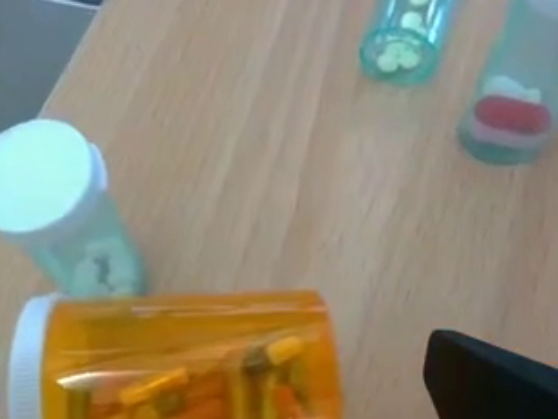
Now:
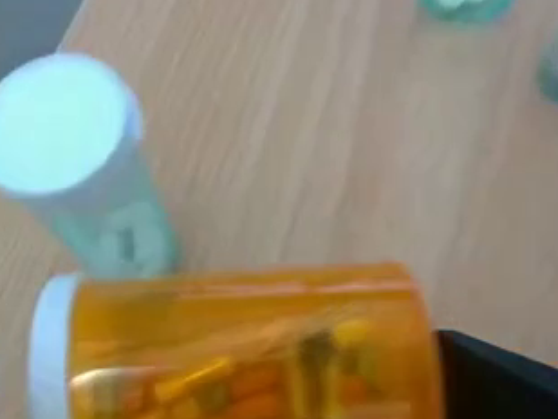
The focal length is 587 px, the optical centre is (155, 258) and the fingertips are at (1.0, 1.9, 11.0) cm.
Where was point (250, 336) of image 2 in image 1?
[201, 351]
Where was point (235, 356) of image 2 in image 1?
[189, 367]
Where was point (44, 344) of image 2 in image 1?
[21, 355]
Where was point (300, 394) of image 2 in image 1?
[241, 400]
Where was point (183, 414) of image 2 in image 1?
[143, 416]
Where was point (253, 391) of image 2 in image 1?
[202, 397]
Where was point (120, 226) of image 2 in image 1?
[94, 255]
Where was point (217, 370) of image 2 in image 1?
[174, 379]
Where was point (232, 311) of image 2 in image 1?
[186, 329]
